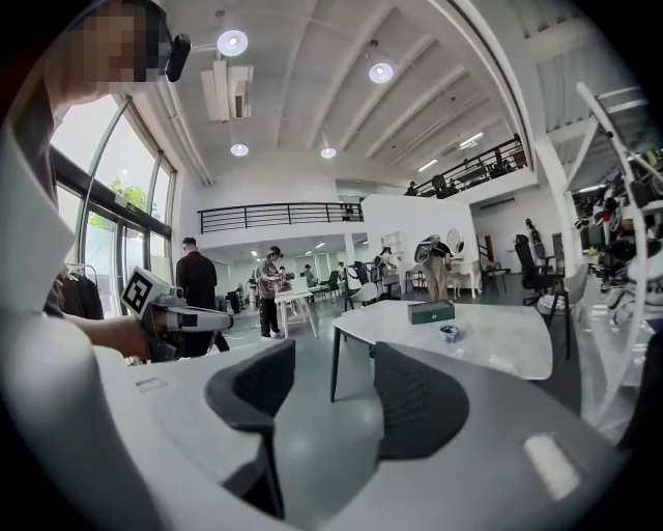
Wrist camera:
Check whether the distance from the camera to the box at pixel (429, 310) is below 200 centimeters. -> Yes.
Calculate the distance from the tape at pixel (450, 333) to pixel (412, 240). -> Around 463.1 centimeters.
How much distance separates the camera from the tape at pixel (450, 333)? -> Around 55.8 centimeters.
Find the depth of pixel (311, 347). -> Around 235.6 centimeters.
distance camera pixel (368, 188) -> Around 822.8 centimeters.
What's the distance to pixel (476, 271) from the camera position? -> Around 284.4 centimeters.
